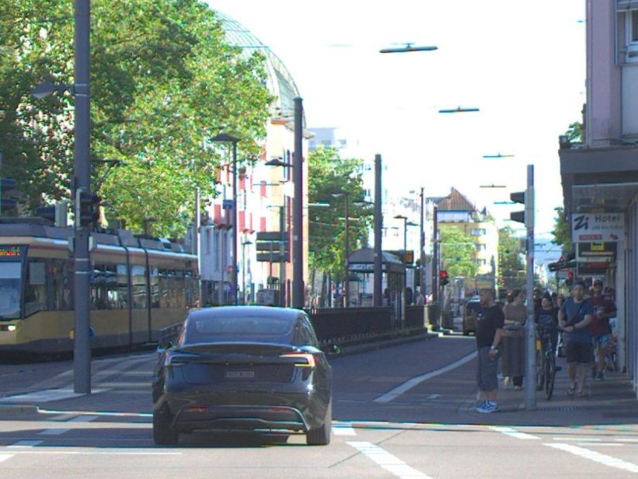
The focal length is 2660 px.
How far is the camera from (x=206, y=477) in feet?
77.6

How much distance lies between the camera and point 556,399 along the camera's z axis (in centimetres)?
3791

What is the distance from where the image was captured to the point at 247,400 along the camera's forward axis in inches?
1030

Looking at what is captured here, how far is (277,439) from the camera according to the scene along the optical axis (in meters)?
26.2

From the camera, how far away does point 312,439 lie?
26.3 m

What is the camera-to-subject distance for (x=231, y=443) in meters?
26.5

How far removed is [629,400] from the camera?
42.8 meters
